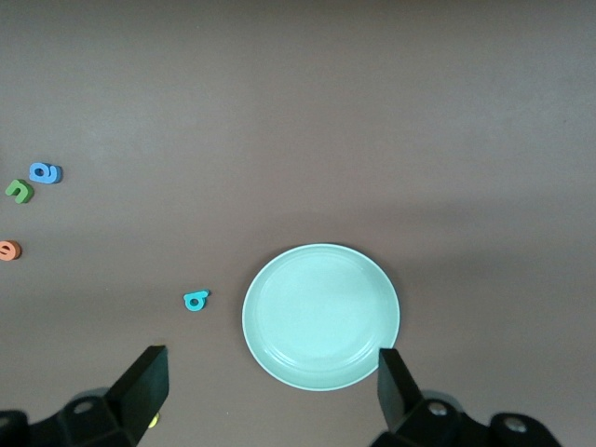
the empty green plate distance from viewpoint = 18.7in.
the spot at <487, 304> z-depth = 18.7in.
